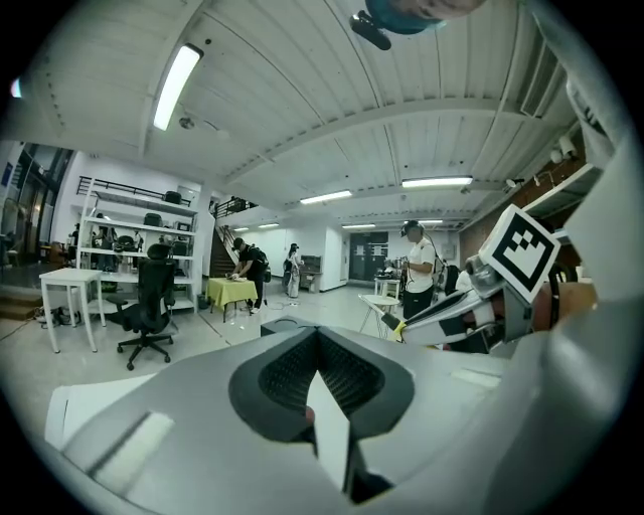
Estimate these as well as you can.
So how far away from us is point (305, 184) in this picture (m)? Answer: 3.32 m.
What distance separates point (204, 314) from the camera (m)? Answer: 2.20 m.
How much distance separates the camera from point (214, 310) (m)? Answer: 2.46 m.
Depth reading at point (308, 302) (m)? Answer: 3.83 m.
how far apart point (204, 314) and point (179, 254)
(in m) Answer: 1.11 m.
